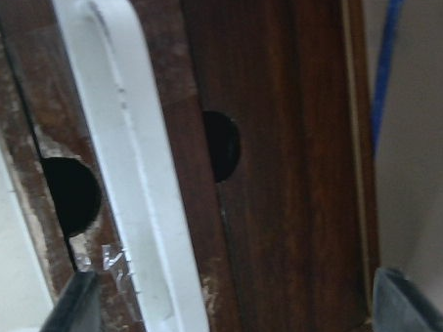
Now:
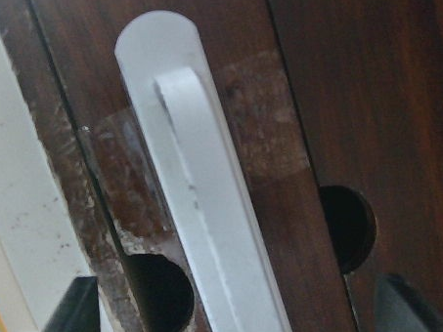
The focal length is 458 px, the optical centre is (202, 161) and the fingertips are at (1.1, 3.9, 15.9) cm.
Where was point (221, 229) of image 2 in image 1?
[144, 126]
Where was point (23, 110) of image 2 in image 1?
out of view
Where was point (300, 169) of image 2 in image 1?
[190, 95]
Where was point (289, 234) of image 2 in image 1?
[179, 148]
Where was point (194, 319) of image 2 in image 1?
[100, 216]
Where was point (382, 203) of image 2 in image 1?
[246, 128]
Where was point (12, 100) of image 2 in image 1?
out of view
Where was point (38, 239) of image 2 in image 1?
out of view
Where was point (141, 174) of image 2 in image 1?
[61, 85]
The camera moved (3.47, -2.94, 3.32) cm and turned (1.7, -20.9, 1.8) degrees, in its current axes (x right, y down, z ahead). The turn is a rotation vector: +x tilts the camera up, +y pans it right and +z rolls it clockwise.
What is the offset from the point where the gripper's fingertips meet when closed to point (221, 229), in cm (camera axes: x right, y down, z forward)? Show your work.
In image 1: (144, 126)
Lens distortion: small
Corrected for the turn = (144, 126) rotated by (-1.7, 20.9, -1.8) degrees = (313, 138)
Parallax in x = 313 - 221 = 92 px
Pixels from centre = 313 - 202 = 111 px
Depth = (focal length * move right - pixels from centre * move ahead) / parallax = (458 * 3.47 - 111 * 3.32) / 92 = (1589.26 - 368.52) / 92 = 1220.74 / 92 = 13.3 cm
Right of the camera = (x - centre x) * depth / focal length = (221 - 202) * 13.3 / 458 = 0.6 cm
Down from the camera = (y - centre y) * depth / focal length = (229 - 161) * 13.3 / 458 = 2.0 cm
From the fingertips = (right, down, depth) - fingertips = (0.6, 2.0, 13.3) - (1.1, 3.9, 15.9) = (-0.5, -1.9, -2.6) cm
Between the fingers? no
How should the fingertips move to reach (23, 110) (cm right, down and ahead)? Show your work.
In image 1: out of view, so can't triangulate
Depth ~ 16.1 cm
Right of the camera = (x - centre x) * depth / focal length = (23 - 202) * 16.1 / 458 = -6.3 cm
Down from the camera = (y - centre y) * depth / focal length = (110 - 161) * 16.1 / 458 = -1.8 cm
From the fingertips = (right, down, depth) - fingertips = (-6.3, -1.8, 16.1) - (1.1, 3.9, 15.9) = (-7.4, -5.7, 0.2) cm
Between the fingers? no
